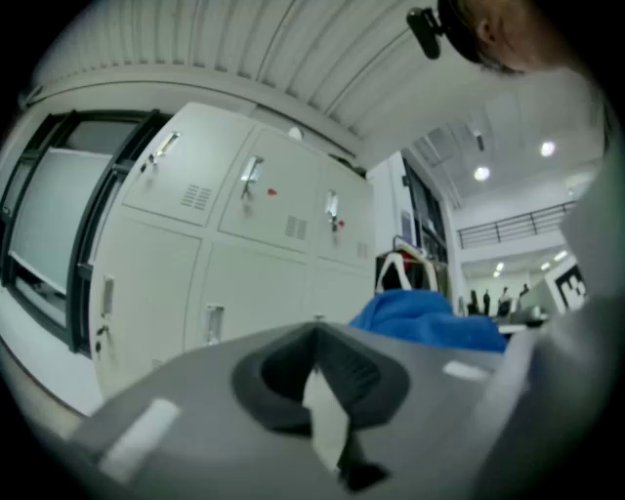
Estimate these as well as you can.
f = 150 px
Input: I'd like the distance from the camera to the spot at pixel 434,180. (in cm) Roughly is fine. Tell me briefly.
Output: Around 372cm.
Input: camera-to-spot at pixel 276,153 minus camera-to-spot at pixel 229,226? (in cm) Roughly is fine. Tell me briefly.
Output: Close to 11cm.
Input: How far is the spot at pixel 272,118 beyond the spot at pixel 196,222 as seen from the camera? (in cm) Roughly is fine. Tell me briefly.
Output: Roughly 75cm farther from the camera.
